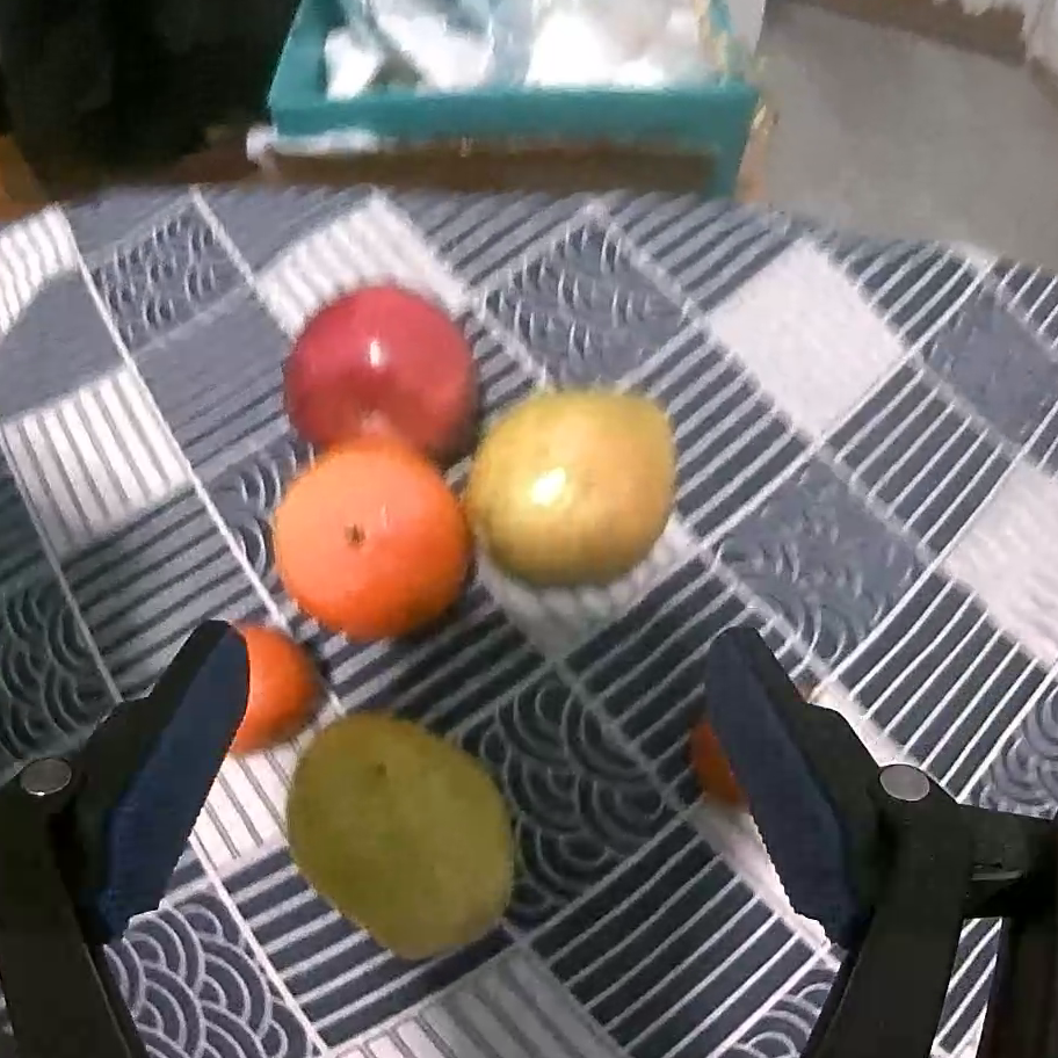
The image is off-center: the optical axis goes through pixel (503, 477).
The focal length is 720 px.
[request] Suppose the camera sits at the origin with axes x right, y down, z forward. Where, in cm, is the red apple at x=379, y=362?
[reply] -3.2, -3.0, 24.1
